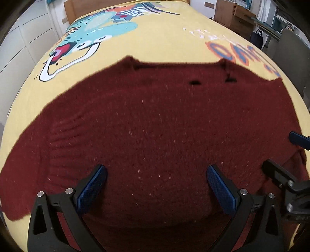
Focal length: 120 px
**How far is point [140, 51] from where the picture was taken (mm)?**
192mm

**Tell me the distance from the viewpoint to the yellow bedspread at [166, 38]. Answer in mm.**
222mm

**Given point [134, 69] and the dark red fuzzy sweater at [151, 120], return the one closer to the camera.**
The dark red fuzzy sweater at [151, 120]

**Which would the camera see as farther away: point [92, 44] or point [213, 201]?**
Point [92, 44]

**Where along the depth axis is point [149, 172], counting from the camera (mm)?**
99mm

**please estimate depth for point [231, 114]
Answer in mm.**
119mm

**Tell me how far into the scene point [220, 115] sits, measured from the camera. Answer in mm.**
118mm

